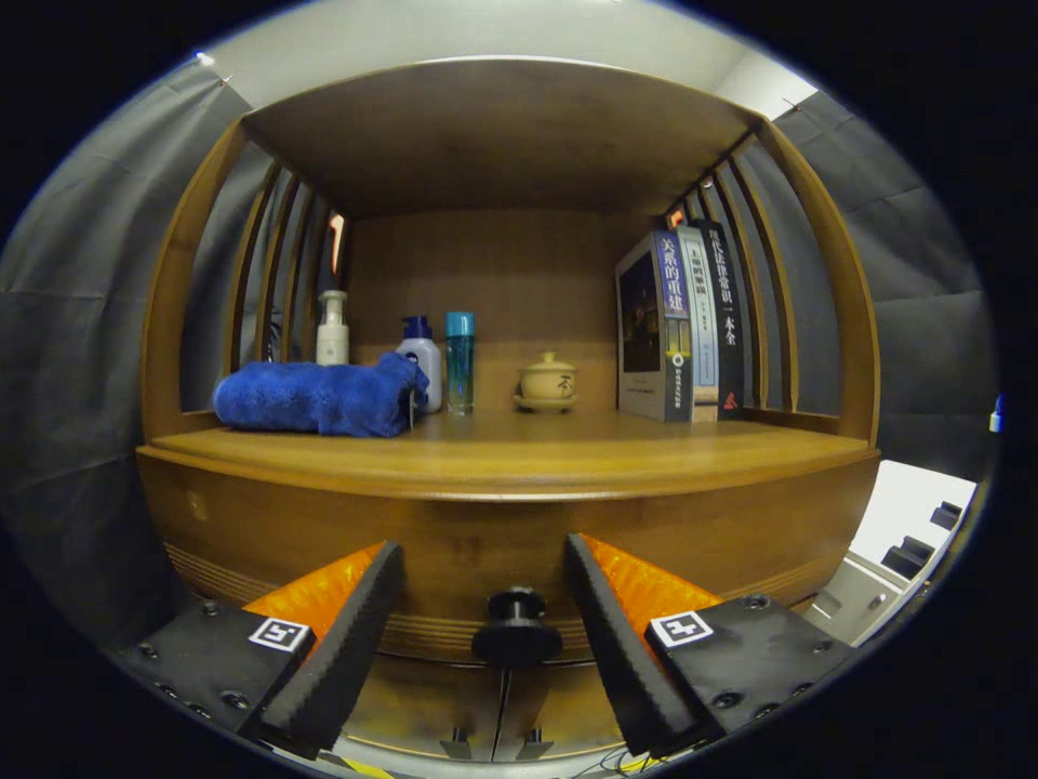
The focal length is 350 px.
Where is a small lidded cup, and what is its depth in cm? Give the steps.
Pixel: (547, 383)
Opposite edges: (521, 380), (576, 382)
Size in the image = √((576 − 521)² + (382 − 380)²) = 55 px
Real size ≈ 7.2 cm
Distance = focal length × real size / size in the image = 350 × 7.2 / 55 = 45.8 cm
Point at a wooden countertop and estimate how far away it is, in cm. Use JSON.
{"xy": [519, 454], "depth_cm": 21.2}
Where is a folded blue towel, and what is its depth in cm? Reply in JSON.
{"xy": [319, 397], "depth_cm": 24.5}
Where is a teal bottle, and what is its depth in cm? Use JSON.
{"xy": [460, 362], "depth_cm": 45.8}
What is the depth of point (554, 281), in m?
0.523
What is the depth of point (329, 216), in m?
0.439
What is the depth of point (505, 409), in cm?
52.5
